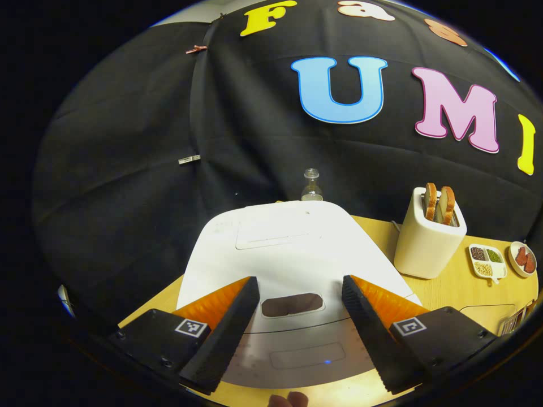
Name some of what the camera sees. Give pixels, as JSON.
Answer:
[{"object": "rice cooker", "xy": [279, 254]}]

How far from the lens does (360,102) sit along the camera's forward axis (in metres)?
0.43

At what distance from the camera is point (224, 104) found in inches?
25.52

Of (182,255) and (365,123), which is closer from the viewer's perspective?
(365,123)

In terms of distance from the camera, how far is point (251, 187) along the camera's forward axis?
2.637 ft

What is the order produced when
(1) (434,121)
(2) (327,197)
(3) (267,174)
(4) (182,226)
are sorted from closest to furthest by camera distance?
(1) (434,121)
(2) (327,197)
(3) (267,174)
(4) (182,226)

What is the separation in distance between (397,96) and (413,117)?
87mm

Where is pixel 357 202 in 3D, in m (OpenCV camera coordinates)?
(0.310, -0.007, 0.605)

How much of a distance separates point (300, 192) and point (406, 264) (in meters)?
0.49

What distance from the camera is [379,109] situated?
0.41 meters

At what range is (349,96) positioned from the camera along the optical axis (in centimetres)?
43.4

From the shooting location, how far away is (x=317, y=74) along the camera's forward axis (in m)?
0.44

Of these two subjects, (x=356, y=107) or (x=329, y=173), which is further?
(x=329, y=173)

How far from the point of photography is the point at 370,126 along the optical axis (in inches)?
17.91

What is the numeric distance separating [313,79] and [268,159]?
0.39 meters

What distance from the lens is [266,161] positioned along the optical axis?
0.70m

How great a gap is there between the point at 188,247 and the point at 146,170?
0.49 m

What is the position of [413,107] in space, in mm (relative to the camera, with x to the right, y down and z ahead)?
(411, -342, 345)
